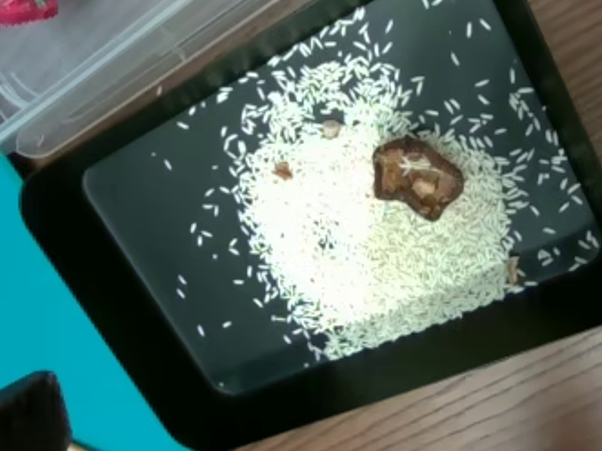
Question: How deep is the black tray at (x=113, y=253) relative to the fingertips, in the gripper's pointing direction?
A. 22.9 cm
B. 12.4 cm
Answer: A

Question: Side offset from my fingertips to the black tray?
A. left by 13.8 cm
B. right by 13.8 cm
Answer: A

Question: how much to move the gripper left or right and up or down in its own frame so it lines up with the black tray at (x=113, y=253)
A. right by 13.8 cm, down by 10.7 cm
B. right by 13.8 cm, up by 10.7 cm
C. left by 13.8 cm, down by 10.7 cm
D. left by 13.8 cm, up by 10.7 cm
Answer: C

